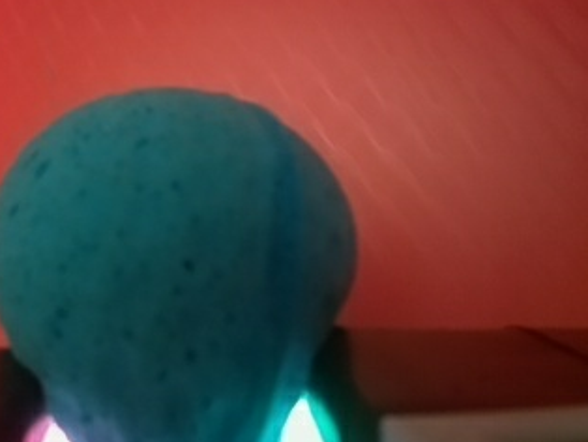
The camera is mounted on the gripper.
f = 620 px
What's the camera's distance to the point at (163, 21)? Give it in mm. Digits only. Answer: 175
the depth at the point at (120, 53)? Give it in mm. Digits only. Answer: 176
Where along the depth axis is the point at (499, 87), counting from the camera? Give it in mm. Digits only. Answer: 178
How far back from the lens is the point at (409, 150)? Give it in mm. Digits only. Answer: 179
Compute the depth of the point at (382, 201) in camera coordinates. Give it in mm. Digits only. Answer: 180
